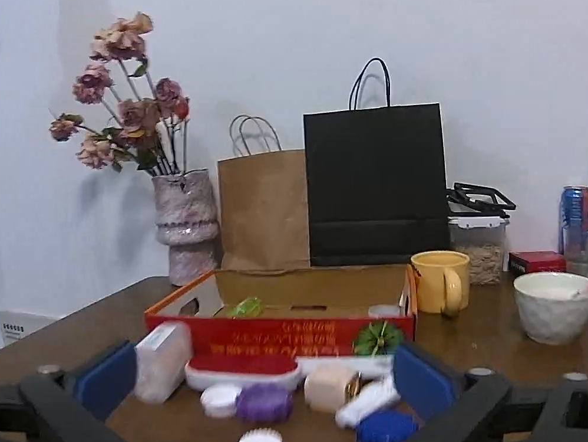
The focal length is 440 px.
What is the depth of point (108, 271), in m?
1.15
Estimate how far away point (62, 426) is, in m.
0.07
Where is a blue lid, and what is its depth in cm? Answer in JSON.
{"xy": [385, 429], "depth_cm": 33.6}
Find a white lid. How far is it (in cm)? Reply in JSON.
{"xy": [219, 400], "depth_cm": 42.1}
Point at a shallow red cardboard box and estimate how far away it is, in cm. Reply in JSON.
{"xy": [283, 336], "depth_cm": 49.0}
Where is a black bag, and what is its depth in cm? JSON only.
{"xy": [376, 182], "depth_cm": 75.5}
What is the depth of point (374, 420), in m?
0.35
